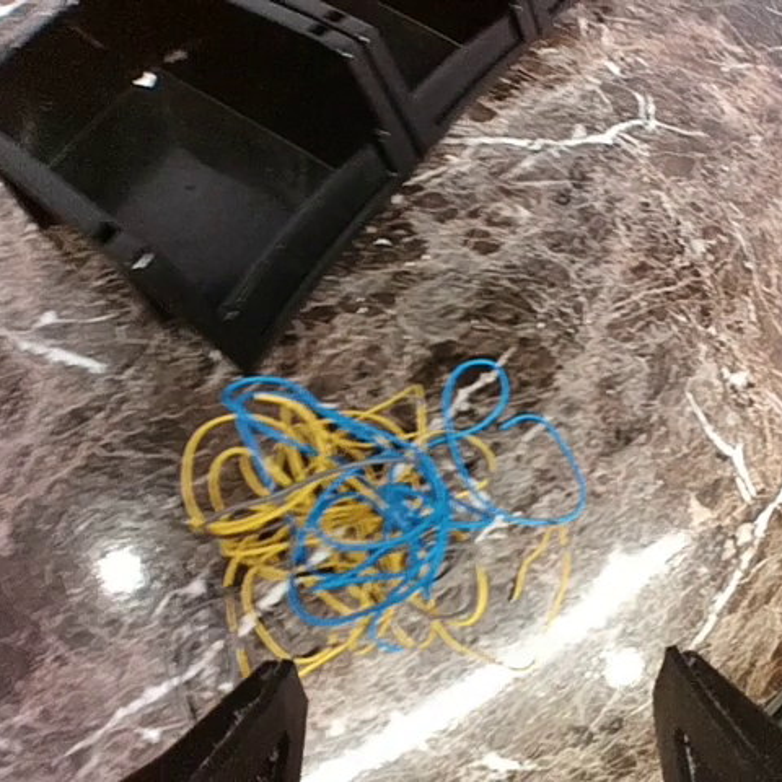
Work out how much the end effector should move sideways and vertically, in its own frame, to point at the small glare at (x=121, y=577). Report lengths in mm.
left 146 millimeters, down 61 millimeters
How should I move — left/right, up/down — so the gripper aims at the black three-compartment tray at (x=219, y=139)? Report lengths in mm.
left 128 millimeters, up 105 millimeters
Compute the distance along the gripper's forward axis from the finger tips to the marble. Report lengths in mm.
approximately 246 millimeters
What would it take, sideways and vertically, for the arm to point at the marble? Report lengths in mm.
right 136 millimeters, up 38 millimeters
